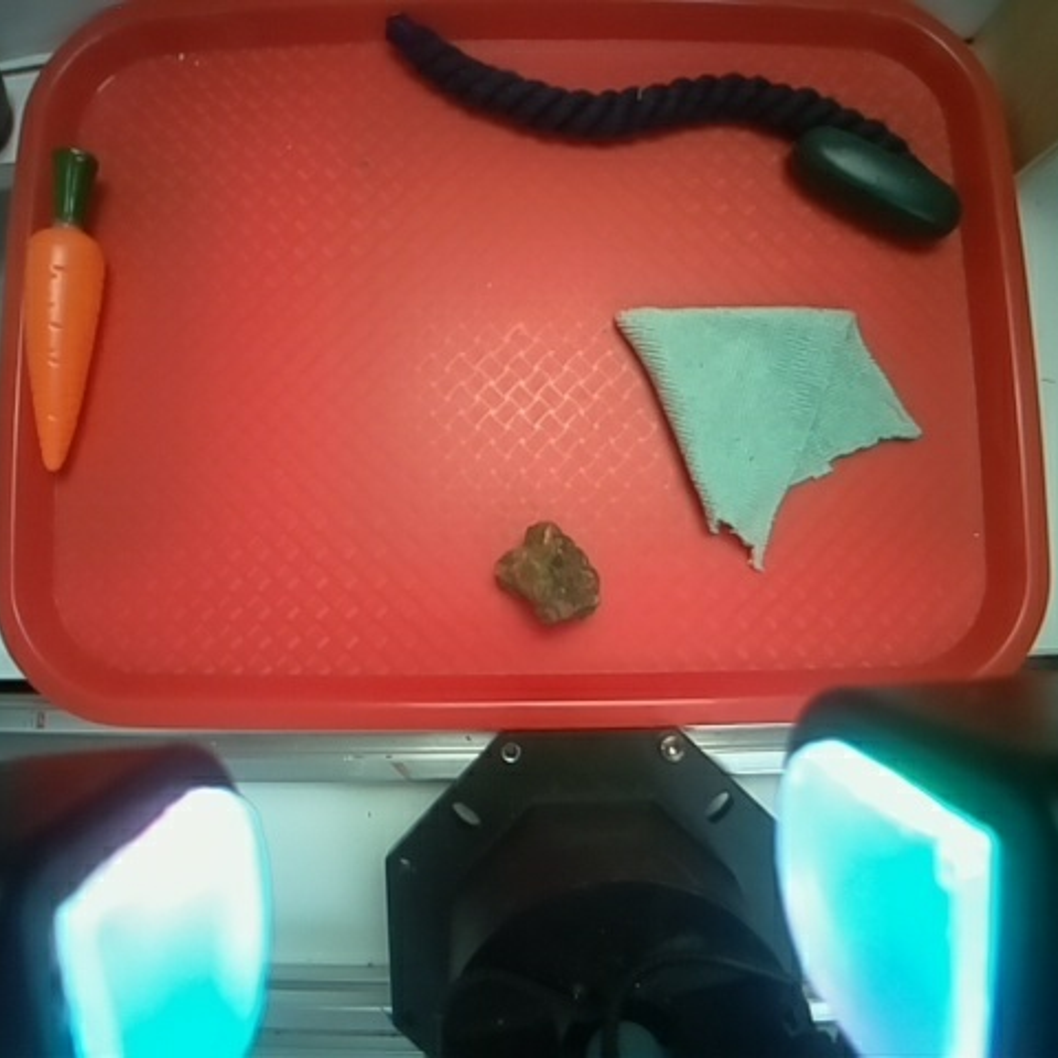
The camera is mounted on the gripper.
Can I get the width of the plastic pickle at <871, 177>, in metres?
Close to 0.027 metres.
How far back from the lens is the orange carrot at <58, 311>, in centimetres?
The orange carrot at <58, 311> sits about 26.9 centimetres away.
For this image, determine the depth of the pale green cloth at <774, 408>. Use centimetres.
Roughly 28.2 centimetres.
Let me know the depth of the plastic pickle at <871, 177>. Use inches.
Around 10.8 inches.
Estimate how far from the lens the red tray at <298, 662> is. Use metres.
Depth: 0.280 metres.
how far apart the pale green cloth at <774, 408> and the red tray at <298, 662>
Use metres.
~0.209 metres
